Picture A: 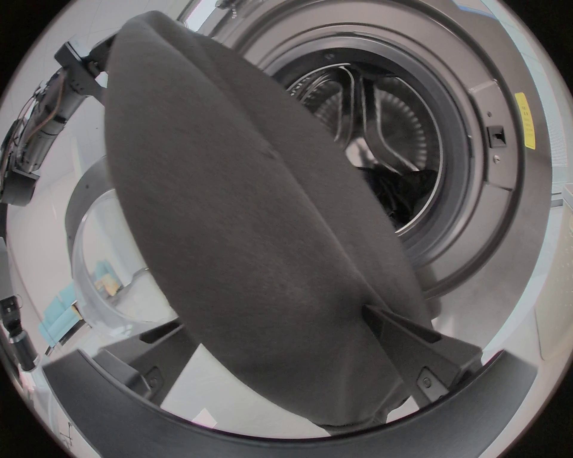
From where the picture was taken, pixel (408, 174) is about 11.9 inches away.
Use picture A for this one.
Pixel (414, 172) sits 11.4 inches from the camera.
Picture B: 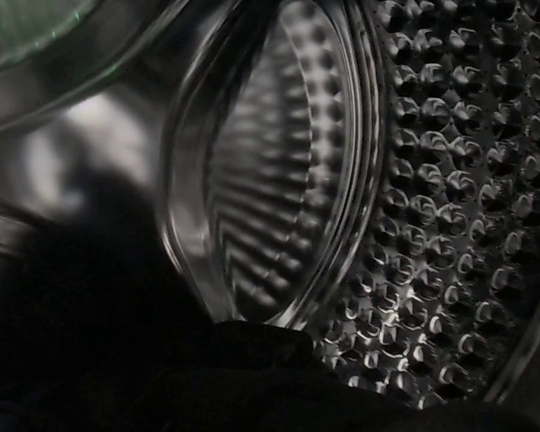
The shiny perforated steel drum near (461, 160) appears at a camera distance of 9.3 inches.
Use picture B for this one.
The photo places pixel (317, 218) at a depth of 12.1 inches.
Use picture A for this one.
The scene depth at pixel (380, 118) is 11.9 inches.
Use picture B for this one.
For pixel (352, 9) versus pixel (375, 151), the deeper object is pixel (375, 151).
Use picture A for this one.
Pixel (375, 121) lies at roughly 12.1 inches from the camera.
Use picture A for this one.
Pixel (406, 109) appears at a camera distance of 10.8 inches.
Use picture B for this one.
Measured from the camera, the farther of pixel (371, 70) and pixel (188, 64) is pixel (371, 70).
